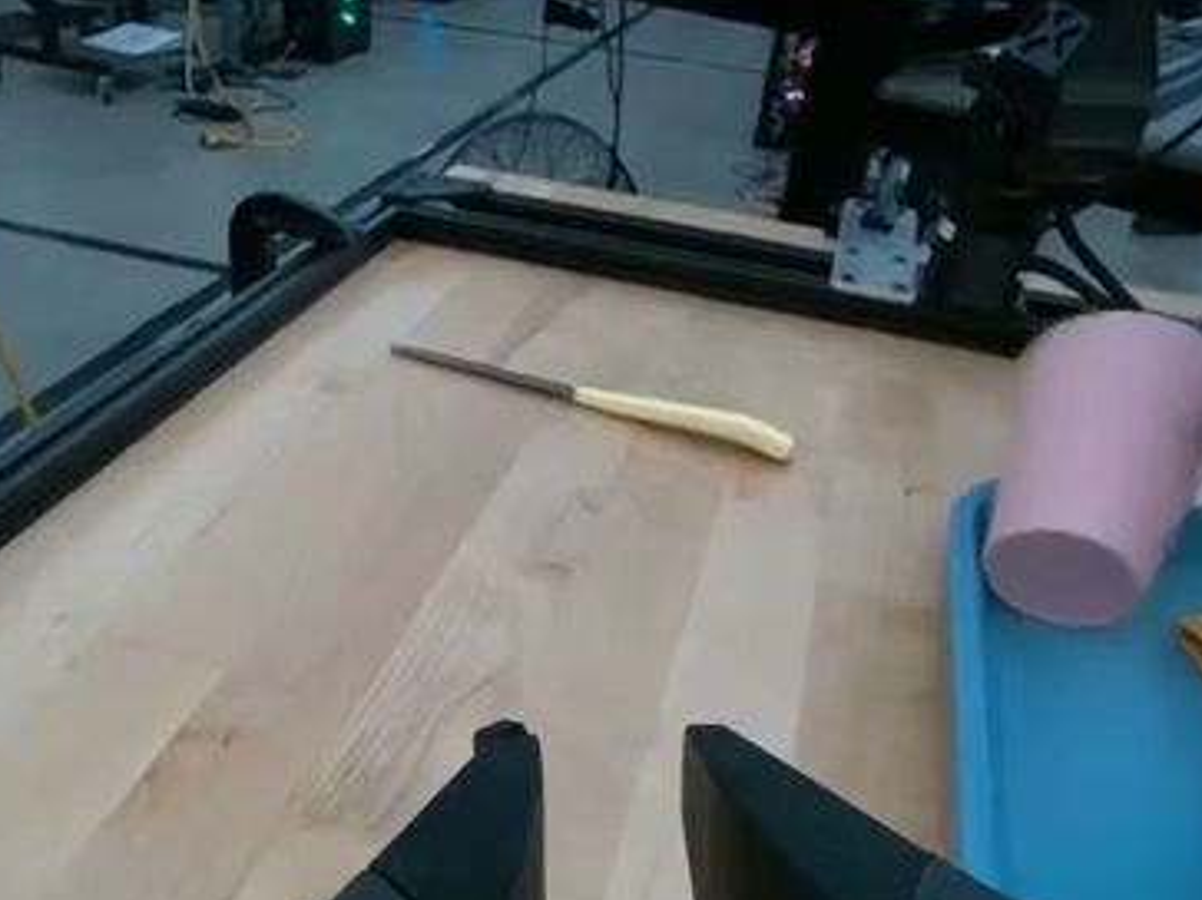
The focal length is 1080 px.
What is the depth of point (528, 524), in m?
0.451
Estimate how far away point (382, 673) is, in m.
0.372
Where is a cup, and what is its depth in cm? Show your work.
Position in the image: (1134, 378)
Endpoints: (1042, 616), (1148, 316)
Size in pixels = sqrt((1148 - 1042)^2 + (616 - 316)^2) = 318 px
Real size ≈ 11.6 cm
Depth = focal length * real size / size in pixels = 1080 * 11.6 / 318 = 39.4 cm
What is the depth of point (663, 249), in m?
0.698
